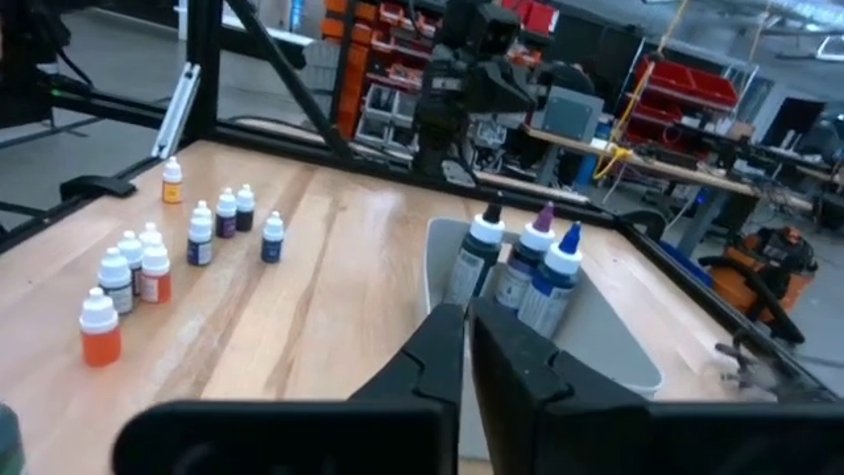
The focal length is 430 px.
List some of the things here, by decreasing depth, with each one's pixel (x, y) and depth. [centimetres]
red storage bin: [662, 110]; 412.9 cm
red storage bin: [669, 75]; 401.2 cm
red storage bin: [708, 87]; 398.8 cm
orange black power tool: [762, 273]; 235.2 cm
yellow paint bottle: [172, 174]; 44.5 cm
glue bottle with black cap: [244, 197]; 42.7 cm
purple paint bottle: [226, 207]; 41.1 cm
dark blue paint bottle: [273, 234]; 39.4 cm
glue bottle with purple cap: [525, 256]; 37.1 cm
glue bottle with black cap: [480, 250]; 36.1 cm
glue bottle with blue cap: [542, 308]; 35.1 cm
white plastic bin: [591, 330]; 33.3 cm
orange paint bottle: [156, 281]; 30.9 cm
orange paint bottle: [100, 333]; 24.9 cm

